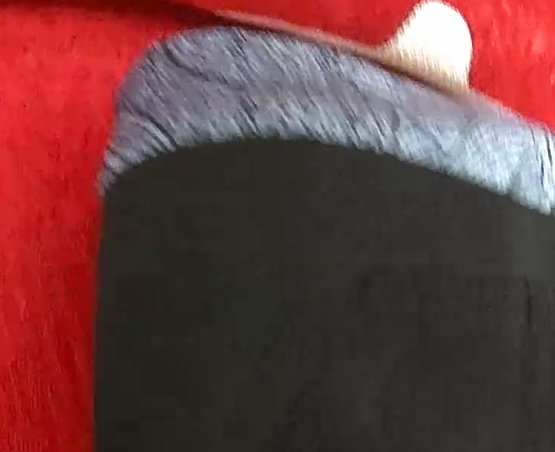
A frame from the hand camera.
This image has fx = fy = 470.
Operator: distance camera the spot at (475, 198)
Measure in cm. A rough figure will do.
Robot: 14
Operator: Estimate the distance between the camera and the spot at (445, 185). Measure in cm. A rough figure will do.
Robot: 14
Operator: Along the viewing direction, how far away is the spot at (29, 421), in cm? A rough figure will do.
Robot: 13
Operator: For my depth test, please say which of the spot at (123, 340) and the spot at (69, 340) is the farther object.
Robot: spot at (69, 340)
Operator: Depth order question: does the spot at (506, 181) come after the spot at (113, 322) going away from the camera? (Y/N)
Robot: Y.
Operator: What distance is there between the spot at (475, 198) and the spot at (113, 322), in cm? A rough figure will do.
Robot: 11
